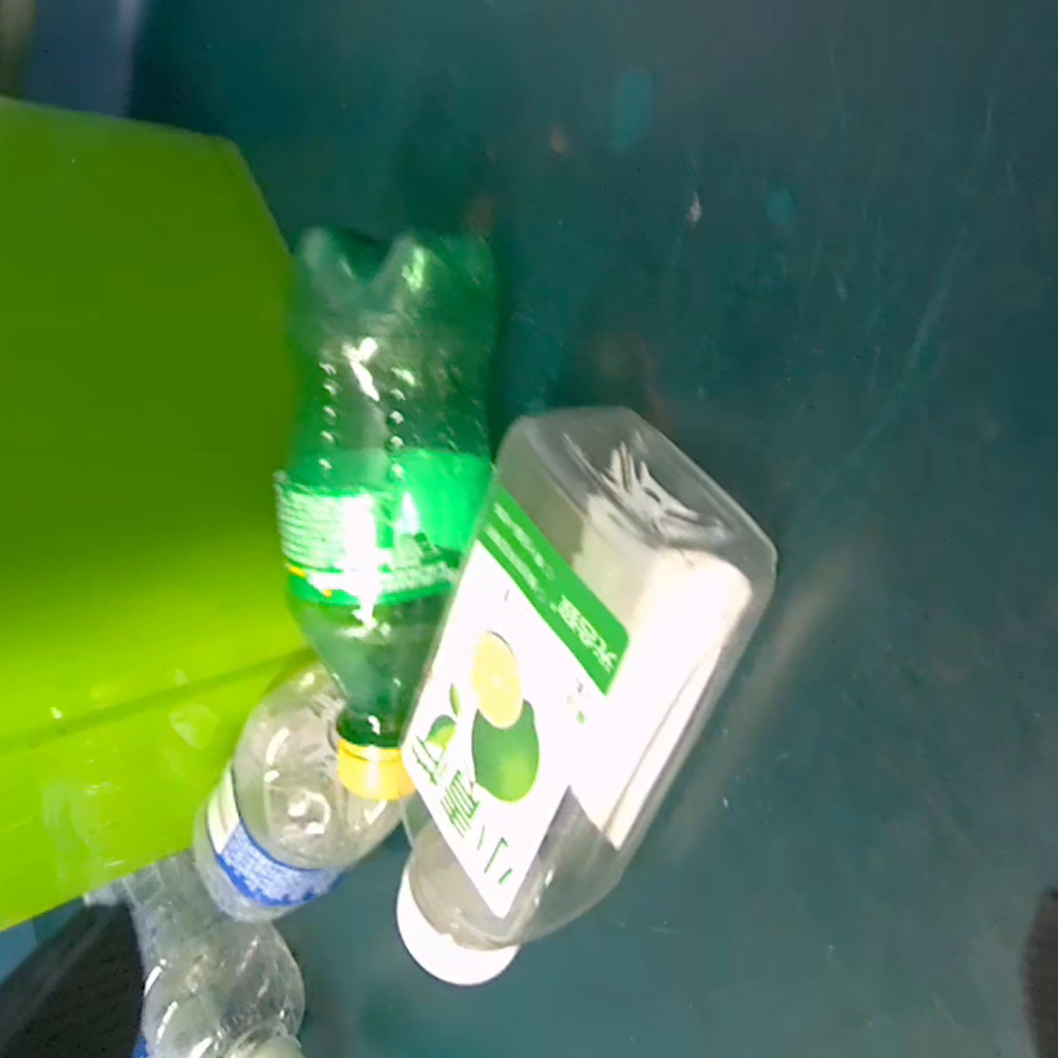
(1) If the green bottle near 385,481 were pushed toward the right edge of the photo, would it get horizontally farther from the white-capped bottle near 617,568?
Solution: no
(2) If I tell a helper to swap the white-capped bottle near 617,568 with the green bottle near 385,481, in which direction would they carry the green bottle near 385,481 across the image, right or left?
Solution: right
